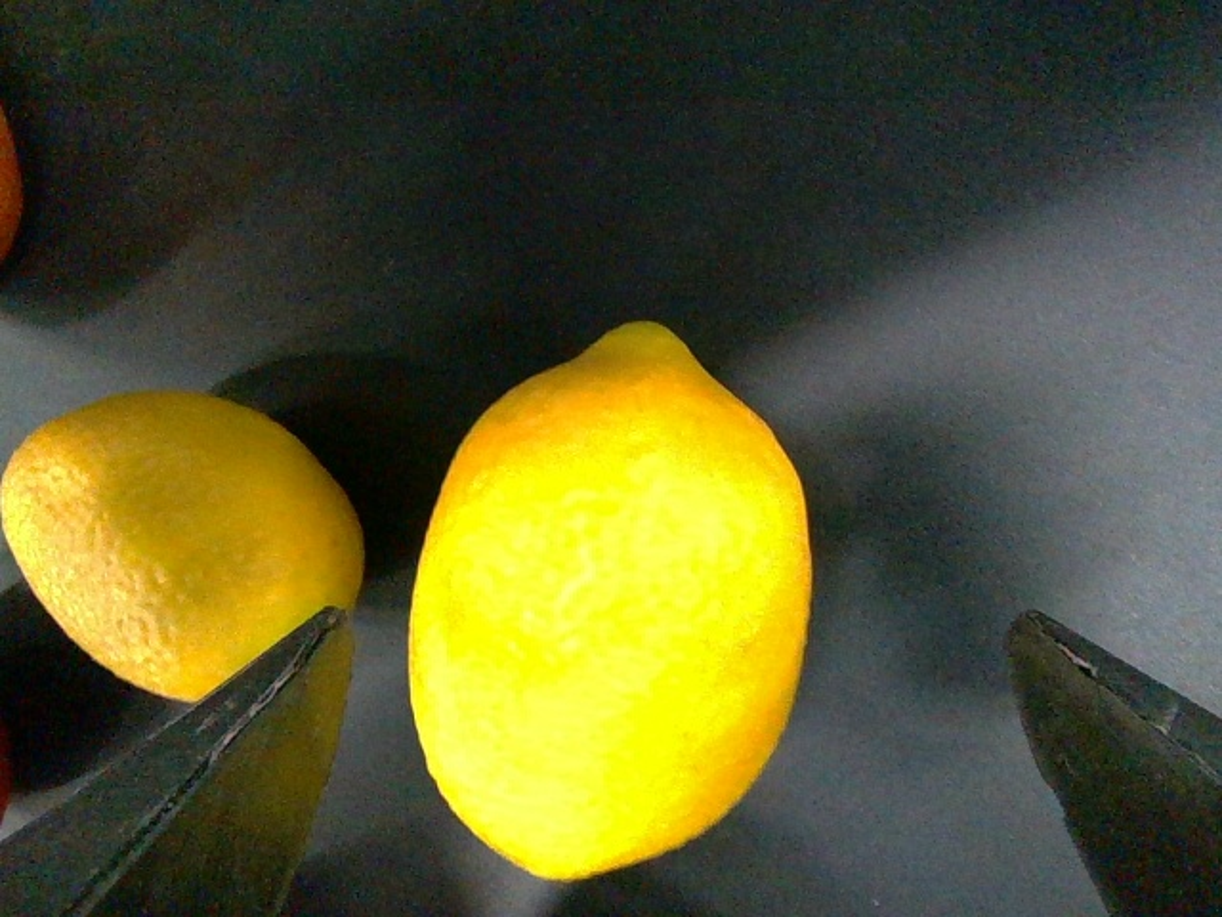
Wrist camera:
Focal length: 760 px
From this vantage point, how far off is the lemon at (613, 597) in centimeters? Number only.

9.7

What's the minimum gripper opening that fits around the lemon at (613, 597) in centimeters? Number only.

5.8

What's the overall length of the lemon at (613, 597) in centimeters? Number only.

8.9

